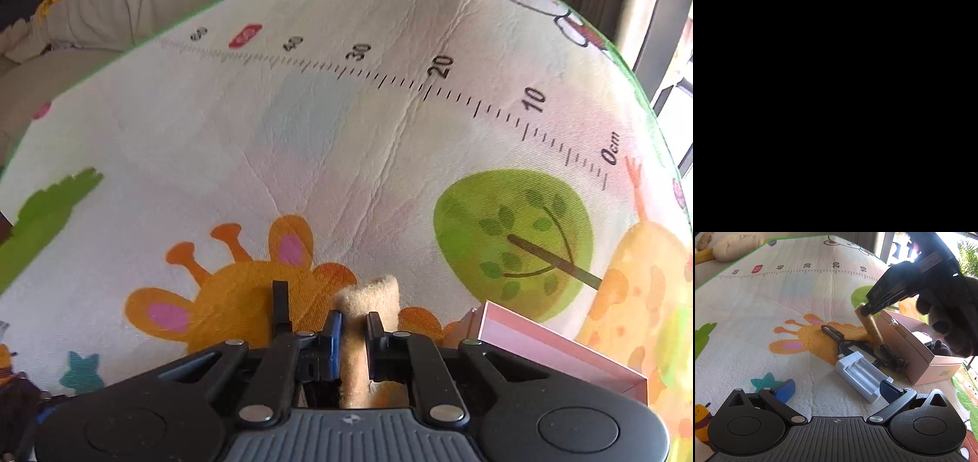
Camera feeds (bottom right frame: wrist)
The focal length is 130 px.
distance from camera to the spot at column 727, row 343, in inches?
6.9 in
camera to the spot at column 851, row 240 distance pls
I need it in inches.
28.8 in
Check which of the pink box located at column 916, row 355 and the cartoon play mat located at column 783, row 303 is farther from the camera.
the cartoon play mat
which is deeper the spot at column 909, row 275 or the white battery holder located at column 860, row 373
the white battery holder located at column 860, row 373
